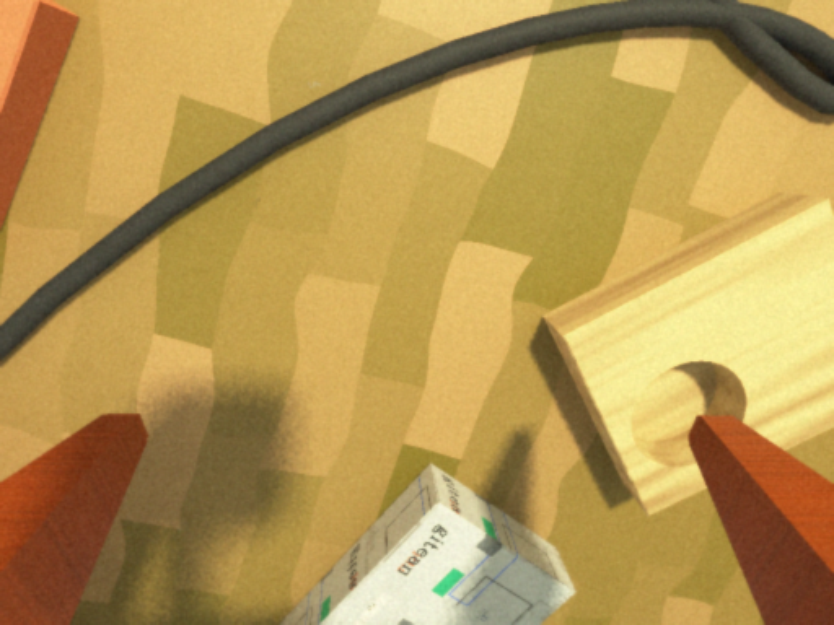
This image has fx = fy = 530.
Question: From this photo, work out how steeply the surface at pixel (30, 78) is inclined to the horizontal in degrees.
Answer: 90

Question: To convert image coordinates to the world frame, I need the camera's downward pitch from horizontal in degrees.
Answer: 71

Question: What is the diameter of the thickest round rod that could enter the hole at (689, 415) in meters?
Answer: 0.034

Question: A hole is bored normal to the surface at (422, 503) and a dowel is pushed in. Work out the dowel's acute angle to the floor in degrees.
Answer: 1

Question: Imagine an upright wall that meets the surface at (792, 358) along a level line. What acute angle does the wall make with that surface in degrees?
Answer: 90

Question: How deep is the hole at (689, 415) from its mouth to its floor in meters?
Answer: 0.014

